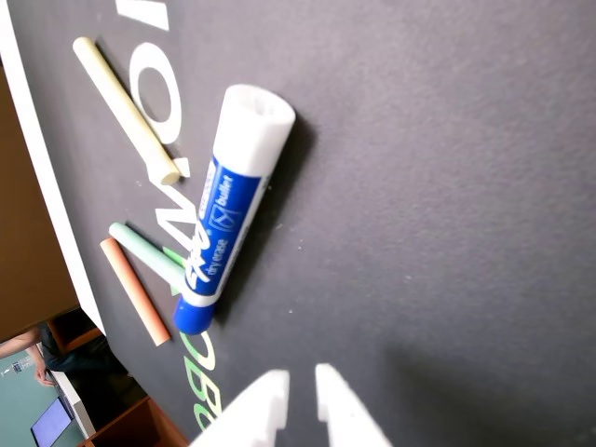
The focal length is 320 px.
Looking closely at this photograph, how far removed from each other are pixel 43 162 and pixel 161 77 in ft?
0.742

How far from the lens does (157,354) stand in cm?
23.9

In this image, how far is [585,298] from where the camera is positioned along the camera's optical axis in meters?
0.058

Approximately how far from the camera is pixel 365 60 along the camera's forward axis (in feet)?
0.229

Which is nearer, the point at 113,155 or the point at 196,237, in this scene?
the point at 196,237

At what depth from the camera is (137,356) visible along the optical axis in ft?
0.913

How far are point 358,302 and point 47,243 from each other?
0.448 metres

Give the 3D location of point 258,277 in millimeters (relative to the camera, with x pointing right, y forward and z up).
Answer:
(-14, 123, -19)

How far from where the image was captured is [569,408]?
65 mm

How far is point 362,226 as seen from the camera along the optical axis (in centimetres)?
8.4

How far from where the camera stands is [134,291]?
0.684 ft

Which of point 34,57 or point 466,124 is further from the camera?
point 34,57

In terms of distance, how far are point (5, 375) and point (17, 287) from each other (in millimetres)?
1205

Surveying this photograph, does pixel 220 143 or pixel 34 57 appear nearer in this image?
pixel 220 143

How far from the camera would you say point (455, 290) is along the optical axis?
2.89 inches

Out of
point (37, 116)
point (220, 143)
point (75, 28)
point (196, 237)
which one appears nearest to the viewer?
point (220, 143)

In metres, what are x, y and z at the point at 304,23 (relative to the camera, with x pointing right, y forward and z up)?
(0.002, 0.076, 0.048)

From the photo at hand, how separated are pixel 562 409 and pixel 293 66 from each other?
98mm

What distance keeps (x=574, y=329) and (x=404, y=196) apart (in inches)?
1.60

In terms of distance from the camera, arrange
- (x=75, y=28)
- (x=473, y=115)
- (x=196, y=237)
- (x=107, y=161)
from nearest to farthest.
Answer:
1. (x=473, y=115)
2. (x=196, y=237)
3. (x=75, y=28)
4. (x=107, y=161)

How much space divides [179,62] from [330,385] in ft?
0.364

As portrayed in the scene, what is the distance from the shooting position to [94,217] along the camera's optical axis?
0.229m

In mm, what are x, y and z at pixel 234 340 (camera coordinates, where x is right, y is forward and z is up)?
(-29, 152, -53)
